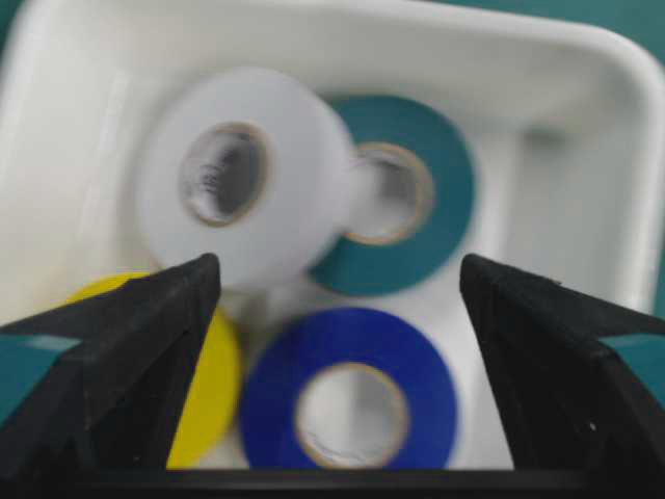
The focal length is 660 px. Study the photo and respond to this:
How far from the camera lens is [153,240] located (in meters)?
0.23

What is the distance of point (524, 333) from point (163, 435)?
0.239ft

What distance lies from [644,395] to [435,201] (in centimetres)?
14.6

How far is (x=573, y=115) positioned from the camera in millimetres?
234

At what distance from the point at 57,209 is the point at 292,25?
10.6 cm

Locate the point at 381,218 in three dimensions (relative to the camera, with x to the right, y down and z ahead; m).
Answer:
(0.022, -0.009, 0.237)

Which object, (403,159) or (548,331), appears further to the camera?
(403,159)

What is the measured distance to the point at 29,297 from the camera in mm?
230

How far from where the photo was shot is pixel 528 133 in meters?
0.25

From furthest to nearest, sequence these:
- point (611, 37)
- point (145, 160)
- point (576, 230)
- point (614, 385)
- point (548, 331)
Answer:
point (145, 160) > point (576, 230) > point (611, 37) > point (548, 331) > point (614, 385)

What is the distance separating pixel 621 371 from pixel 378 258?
0.461ft

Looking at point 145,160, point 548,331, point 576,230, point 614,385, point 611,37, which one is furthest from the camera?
point 145,160

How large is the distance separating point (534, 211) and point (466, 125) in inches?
1.61

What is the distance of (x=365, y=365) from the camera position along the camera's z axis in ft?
0.73

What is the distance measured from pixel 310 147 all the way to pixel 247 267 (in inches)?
1.68

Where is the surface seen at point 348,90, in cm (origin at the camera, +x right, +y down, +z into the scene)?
(1.0, -5.7, 24.5)

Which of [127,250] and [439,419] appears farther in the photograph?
[127,250]

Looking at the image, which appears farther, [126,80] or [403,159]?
[126,80]

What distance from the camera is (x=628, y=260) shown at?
0.661 feet

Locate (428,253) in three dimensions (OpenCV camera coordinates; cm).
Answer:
(3.7, 0.3, 22.9)

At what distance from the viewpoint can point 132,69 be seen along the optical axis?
25.5 centimetres

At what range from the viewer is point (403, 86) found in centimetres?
24.0

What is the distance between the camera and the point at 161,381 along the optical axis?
13.7 centimetres
